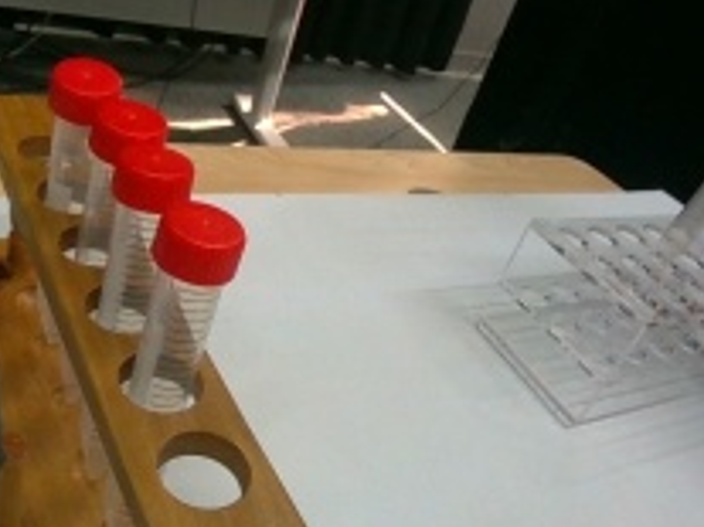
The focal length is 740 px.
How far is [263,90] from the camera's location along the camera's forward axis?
1909 millimetres

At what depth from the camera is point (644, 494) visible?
35.3cm

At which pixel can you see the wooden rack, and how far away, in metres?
(127, 426), 0.176 metres

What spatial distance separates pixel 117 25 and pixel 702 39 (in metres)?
1.543

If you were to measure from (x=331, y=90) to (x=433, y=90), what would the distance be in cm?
47.1

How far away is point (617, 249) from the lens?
1.283ft

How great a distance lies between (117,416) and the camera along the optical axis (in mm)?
177

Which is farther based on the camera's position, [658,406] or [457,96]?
[457,96]

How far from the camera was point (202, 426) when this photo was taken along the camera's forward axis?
0.602 feet

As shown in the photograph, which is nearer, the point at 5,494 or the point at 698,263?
the point at 5,494

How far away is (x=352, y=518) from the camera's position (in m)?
0.284

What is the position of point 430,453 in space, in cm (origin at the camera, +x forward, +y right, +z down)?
(32.7, 3.3, 8.4)

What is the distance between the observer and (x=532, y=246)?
0.523 meters

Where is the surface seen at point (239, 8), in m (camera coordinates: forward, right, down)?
(1.786, -0.276, -0.620)

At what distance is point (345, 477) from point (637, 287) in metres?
0.170

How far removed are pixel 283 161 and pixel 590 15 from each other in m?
1.133

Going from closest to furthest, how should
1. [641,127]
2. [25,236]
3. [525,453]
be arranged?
[25,236]
[525,453]
[641,127]

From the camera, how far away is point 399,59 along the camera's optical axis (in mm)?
2689
